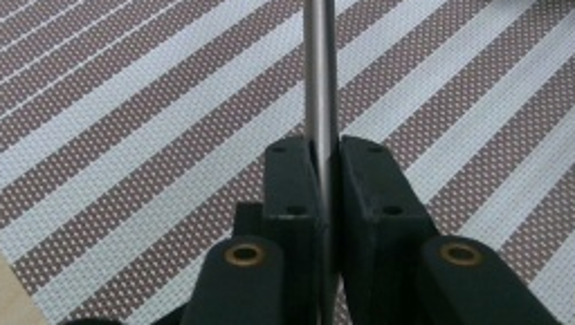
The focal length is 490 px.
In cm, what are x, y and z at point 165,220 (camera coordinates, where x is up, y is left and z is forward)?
(-1.7, 3.6, 14.3)

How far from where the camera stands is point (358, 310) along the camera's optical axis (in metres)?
0.083

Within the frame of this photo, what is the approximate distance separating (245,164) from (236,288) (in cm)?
8.9

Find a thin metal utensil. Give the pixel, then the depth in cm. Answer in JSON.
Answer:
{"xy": [317, 45], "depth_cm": 10.4}

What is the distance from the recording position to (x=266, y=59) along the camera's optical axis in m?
0.168

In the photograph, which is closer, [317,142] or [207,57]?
[317,142]

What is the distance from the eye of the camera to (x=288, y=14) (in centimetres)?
17.6

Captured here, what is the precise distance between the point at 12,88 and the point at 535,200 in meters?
0.172

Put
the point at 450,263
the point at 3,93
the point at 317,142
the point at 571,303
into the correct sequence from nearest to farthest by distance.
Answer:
the point at 450,263 < the point at 317,142 < the point at 571,303 < the point at 3,93

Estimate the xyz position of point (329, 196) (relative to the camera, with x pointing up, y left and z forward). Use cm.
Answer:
(-0.6, -0.8, 9.5)

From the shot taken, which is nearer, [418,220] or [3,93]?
[418,220]

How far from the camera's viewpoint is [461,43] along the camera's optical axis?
0.170 m

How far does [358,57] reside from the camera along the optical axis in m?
0.167

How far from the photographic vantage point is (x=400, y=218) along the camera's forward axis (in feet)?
0.244

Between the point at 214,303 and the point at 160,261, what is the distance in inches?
3.24

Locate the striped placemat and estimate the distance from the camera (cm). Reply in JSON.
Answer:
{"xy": [90, 101], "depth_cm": 16.1}

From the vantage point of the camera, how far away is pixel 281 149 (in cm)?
9.9

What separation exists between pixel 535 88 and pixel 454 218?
57 millimetres

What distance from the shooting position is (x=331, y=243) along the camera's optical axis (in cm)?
9.1
